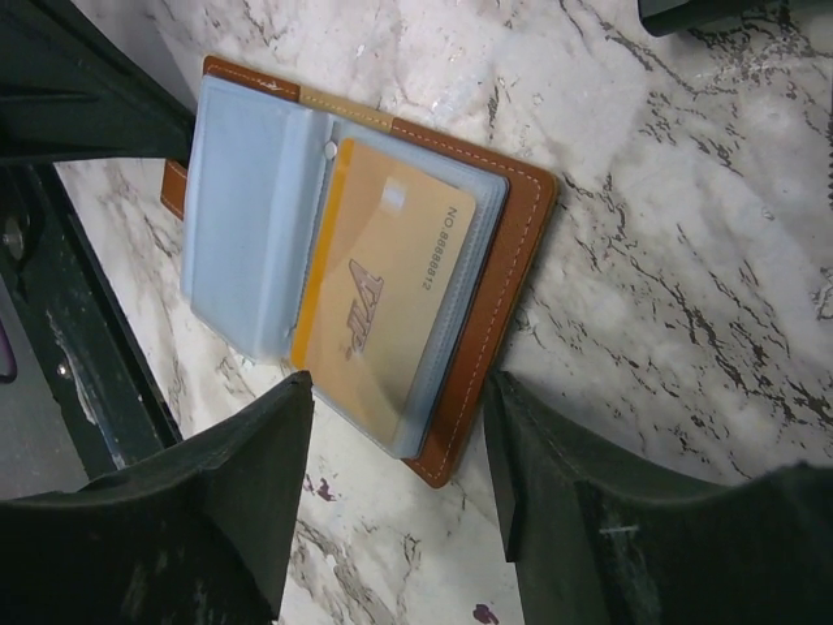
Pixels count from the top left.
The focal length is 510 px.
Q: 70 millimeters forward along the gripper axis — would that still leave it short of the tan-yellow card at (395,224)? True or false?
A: false
